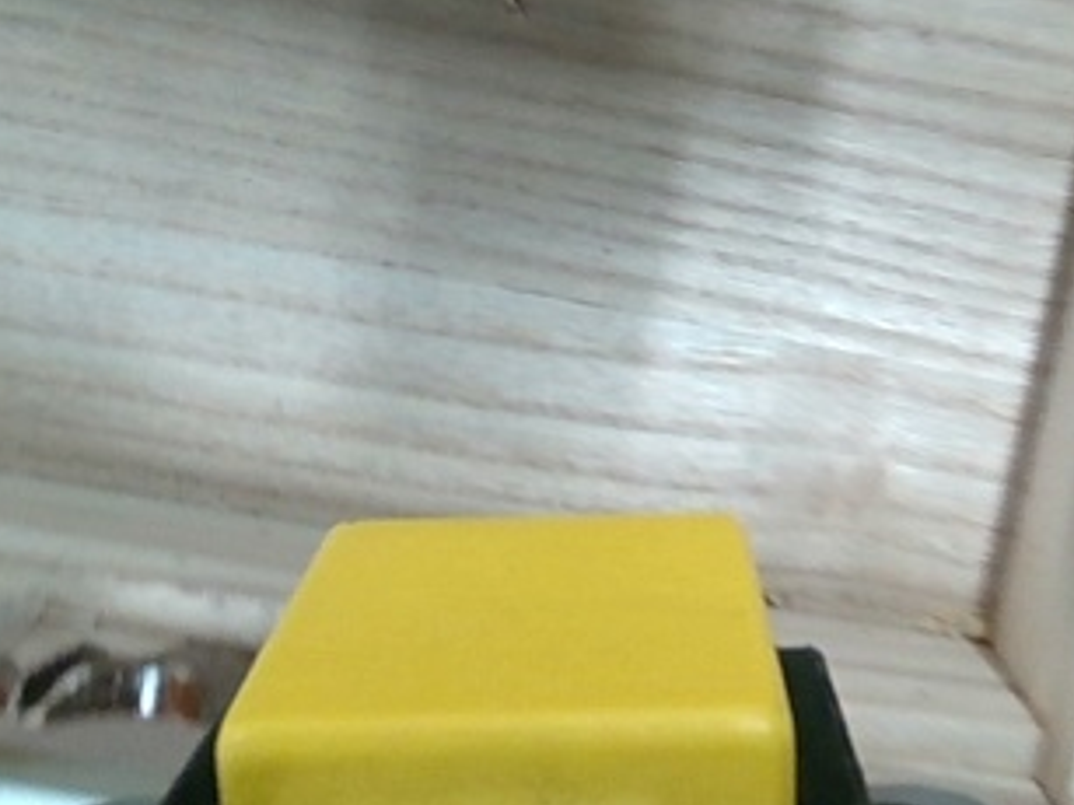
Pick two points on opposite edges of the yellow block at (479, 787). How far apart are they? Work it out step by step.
Real size ≈ 4.9 cm
Edge pixels: (222, 787), (792, 787)
Apparent size = 792 - 222 = 570 px
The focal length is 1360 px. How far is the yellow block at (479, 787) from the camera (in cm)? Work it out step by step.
Depth = focal length × real size / apparent size = 1360 × 4.9 / 570 = 11.7 cm
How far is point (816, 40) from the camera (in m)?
0.258
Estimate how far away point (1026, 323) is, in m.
0.262
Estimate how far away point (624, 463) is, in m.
0.266
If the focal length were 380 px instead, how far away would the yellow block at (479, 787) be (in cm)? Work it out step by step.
Depth = focal length × real size / apparent size = 380 × 4.9 / 570 = 3.3 cm
